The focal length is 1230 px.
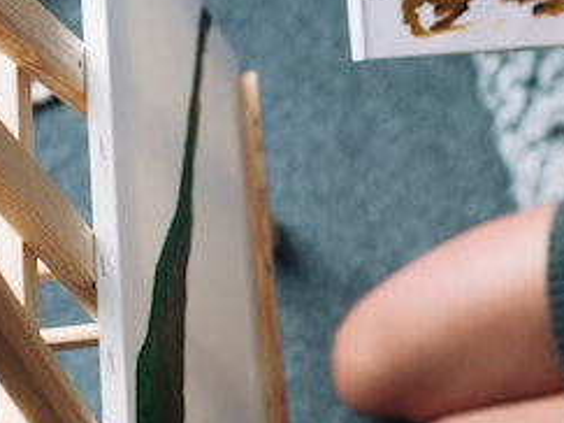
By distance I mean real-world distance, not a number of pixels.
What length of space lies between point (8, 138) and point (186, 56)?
38 centimetres

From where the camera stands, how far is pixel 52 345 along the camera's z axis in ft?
2.56

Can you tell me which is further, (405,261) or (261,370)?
(405,261)

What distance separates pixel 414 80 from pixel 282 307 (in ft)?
1.01

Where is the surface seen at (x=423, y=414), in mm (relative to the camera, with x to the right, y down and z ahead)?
(139, 200, 1209)

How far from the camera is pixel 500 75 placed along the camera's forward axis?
1352 millimetres

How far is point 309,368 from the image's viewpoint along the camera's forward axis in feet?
4.36

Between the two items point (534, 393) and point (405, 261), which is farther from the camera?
point (405, 261)

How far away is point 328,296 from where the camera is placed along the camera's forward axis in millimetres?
1354

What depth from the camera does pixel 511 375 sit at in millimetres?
1115

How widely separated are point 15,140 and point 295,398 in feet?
2.44

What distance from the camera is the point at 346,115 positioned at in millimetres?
1408

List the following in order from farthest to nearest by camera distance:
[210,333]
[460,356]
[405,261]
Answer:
[405,261]
[460,356]
[210,333]

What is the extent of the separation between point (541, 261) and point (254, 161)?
0.94ft

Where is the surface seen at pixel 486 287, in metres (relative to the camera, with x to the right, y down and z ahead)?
(0.18, 0.07, 1.09)

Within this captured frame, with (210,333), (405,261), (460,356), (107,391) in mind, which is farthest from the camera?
(405,261)

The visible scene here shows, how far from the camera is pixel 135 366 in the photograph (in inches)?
28.2

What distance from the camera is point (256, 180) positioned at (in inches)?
45.5

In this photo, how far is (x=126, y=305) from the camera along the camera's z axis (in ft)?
2.35

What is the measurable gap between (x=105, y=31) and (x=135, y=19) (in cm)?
9

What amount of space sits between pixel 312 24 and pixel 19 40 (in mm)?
785

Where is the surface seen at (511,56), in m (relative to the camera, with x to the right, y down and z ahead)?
(0.26, -0.17, 1.35)
